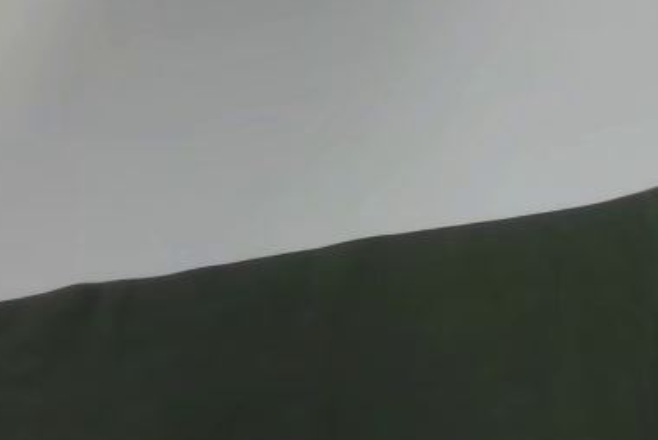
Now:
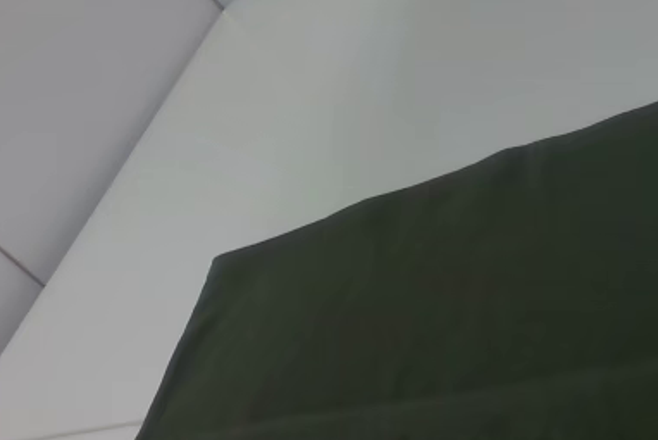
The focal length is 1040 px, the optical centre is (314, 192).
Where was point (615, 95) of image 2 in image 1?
[204, 245]
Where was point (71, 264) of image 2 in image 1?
out of view
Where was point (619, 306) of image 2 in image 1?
out of view
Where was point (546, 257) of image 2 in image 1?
[101, 424]
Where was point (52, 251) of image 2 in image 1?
out of view
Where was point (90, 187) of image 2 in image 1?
out of view
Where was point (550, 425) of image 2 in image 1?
out of view
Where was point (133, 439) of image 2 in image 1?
out of view
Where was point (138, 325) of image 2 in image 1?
out of view
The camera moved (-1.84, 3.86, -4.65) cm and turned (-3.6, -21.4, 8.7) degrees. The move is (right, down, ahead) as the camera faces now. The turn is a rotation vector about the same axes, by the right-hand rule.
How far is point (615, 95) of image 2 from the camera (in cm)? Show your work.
Match in image 1: (204, 245)
Lens distortion: small
With the camera's turn undone = (204, 245) rotated by (3.6, 21.4, -8.7) degrees = (603, 166)
Disparity in y = 166 - 95 = 71 px
Pixels from centre = 166 - 192 = -26 px
Depth = (focal length × move down - pixels from centre × move ahead) / disparity = (1040 × 3.86 - (-26) × (-4.65)) / 71 = (4014.4 - 120.9) / 71 = 3893.5 / 71 = 54.8 cm
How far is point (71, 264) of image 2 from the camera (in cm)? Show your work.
Match in image 1: out of view, so can't triangulate
Depth ≈ 93.3 cm
